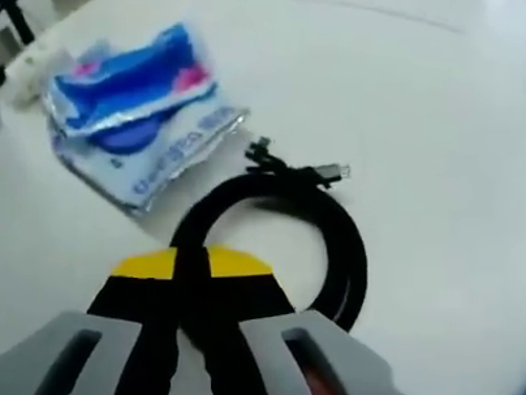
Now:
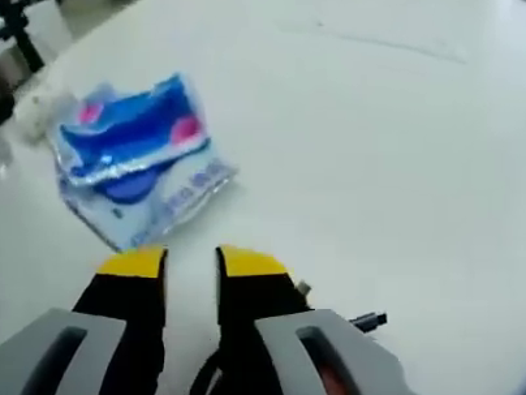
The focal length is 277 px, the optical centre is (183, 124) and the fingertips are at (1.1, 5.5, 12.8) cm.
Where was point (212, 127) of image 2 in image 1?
[219, 74]
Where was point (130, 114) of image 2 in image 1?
[130, 63]
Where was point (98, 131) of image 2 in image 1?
[96, 79]
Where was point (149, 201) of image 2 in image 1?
[152, 148]
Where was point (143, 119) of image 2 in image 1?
[145, 67]
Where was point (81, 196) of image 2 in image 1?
[76, 149]
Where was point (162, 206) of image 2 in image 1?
[167, 151]
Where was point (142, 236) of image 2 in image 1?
[146, 183]
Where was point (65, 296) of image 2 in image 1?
[57, 260]
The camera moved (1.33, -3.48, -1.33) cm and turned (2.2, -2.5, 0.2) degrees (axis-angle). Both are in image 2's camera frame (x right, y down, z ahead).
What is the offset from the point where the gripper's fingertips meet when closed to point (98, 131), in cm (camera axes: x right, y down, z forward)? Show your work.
In image 1: (96, 79)
Lens distortion: small
Corrected for the turn = (96, 79) rotated by (-2.2, 2.5, -0.2) degrees = (109, 91)
Shift in y = 91 − 131 = -40 px
Pixels from centre = 91 − 124 = -33 px
Depth = (focal length × move down − pixels from centre × move ahead) ÷ shift = (277 × (-3.48) − (-33) × (-1.33)) ÷ (-40) = (-963.96 − 43.89) ÷ (-40) = -1007.85 ÷ (-40) = 25.2 cm
Right of the camera ≈ -8.0 cm
Down from the camera ≈ 0.6 cm
Offset = (right, down, depth) − fingertips = (-8.0, 0.6, 25.2) − (1.1, 5.5, 12.8) = (-9.1, -4.9, 12.4) cm
Between the fingers? no
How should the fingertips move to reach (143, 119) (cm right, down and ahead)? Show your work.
In image 1: (145, 67)
Lens distortion: small
Corrected for the turn = (145, 67) rotated by (-2.2, 2.5, -0.2) degrees = (157, 78)
Shift in y = 78 − 119 = -41 px
Pixels from centre = 78 − 124 = -46 px
Depth = (focal length × move down − pixels from centre × move ahead) ÷ shift = (277 × (-3.48) − (-46) × (-1.33)) ÷ (-41) = (-963.96 − 61.18) ÷ (-41) = -1025.14 ÷ (-41) = 25.0 cm
Right of the camera = (x − centre x) × depth ÷ focal length = (143 − 183) × 25.0 ÷ 277 = -3.6 cm
Down from the camera = (y − centre y) × depth ÷ focal length = (119 − 124) × 25.0 ÷ 277 = -0.5 cm
Offset = (right, down, depth) − fingertips = (-3.6, -0.5, 25.0) − (1.1, 5.5, 12.8) = (-4.7, -6.0, 12.2) cm
Between the fingers? no
